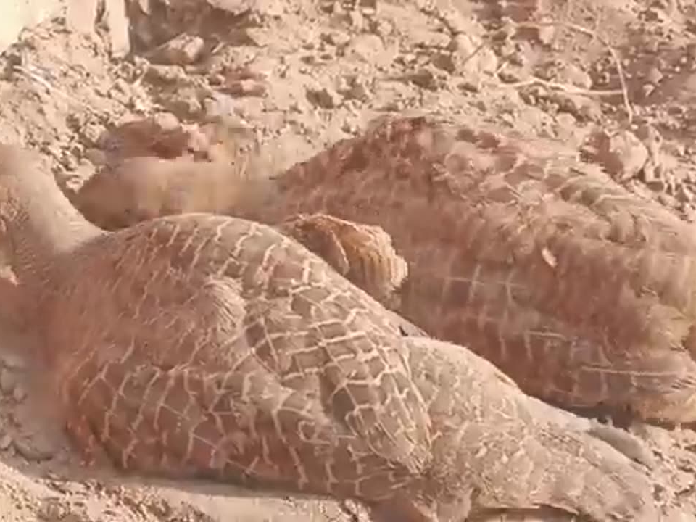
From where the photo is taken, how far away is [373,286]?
234cm

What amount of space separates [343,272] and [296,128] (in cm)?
79

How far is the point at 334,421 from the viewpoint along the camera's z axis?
6.59 ft

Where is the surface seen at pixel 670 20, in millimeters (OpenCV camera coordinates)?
(753, -561, 3429)

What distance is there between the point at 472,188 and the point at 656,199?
0.58 m

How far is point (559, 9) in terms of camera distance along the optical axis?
3.47 metres

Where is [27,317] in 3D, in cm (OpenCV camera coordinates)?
(-54, 10, 247)

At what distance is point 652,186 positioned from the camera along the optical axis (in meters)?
2.92

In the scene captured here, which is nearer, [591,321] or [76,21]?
[591,321]

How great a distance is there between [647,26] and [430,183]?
1143 mm

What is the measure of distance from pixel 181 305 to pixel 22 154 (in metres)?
0.63

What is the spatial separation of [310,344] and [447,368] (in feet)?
0.69

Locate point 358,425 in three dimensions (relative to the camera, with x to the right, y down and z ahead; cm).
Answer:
(1, 23, 200)

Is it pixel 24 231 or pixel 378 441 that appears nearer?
pixel 378 441

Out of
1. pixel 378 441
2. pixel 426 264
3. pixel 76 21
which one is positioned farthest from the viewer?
pixel 76 21

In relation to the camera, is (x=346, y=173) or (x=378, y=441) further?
(x=346, y=173)

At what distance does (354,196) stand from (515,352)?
439 mm

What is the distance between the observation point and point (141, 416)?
6.85 feet

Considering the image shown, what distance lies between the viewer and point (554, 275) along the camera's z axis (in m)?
2.32

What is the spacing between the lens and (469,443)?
6.74 feet

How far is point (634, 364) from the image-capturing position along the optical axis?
2258 millimetres

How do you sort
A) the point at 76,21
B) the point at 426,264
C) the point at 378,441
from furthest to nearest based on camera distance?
the point at 76,21 > the point at 426,264 > the point at 378,441

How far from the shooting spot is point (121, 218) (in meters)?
2.75
